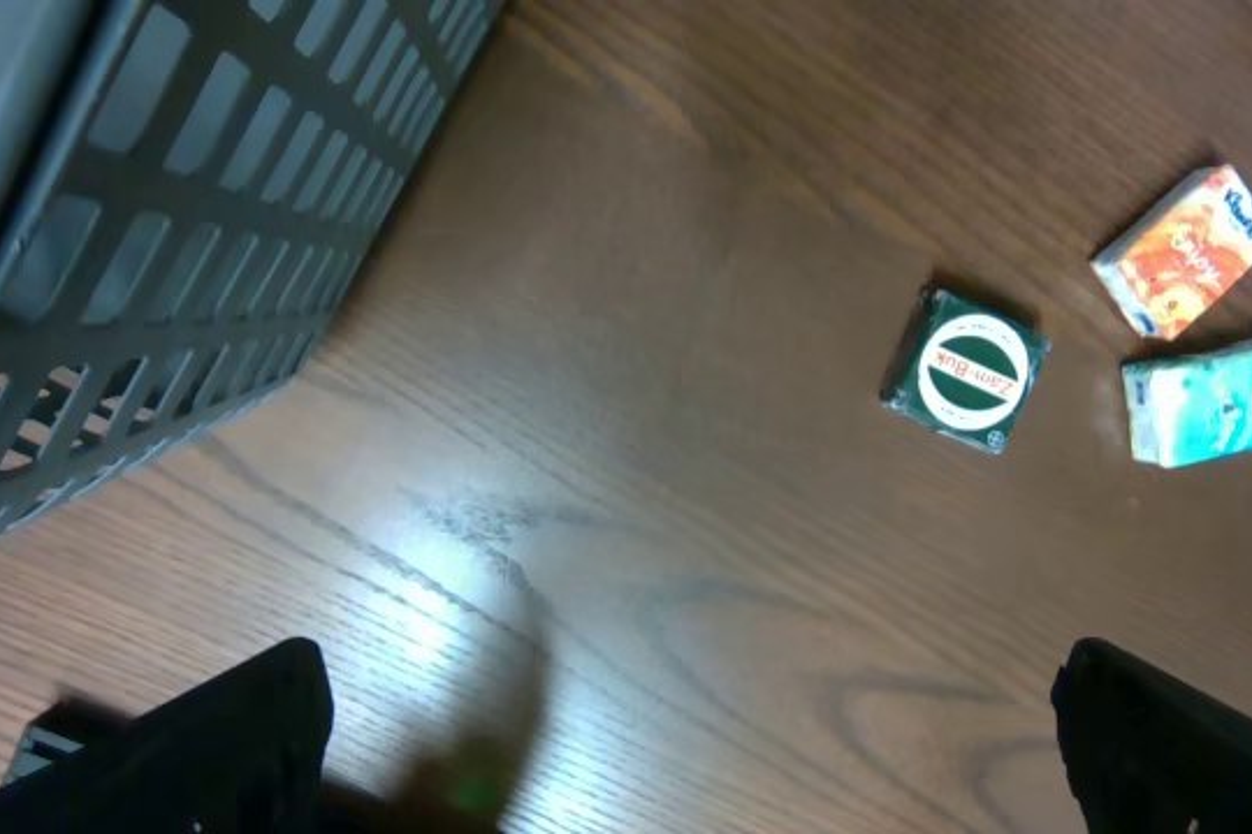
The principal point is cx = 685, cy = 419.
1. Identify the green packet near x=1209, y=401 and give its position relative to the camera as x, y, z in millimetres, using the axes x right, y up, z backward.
(257, 9, -367)
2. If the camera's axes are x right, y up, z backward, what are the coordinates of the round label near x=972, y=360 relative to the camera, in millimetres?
(137, 28, -362)
